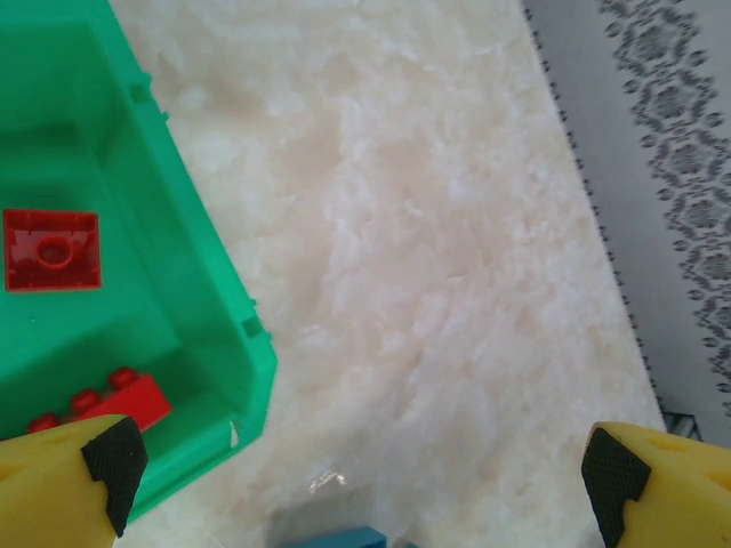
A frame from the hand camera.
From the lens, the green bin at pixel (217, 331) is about 17.7 cm away.
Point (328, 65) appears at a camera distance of 29.5 cm.
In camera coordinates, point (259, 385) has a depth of 17.3 cm.
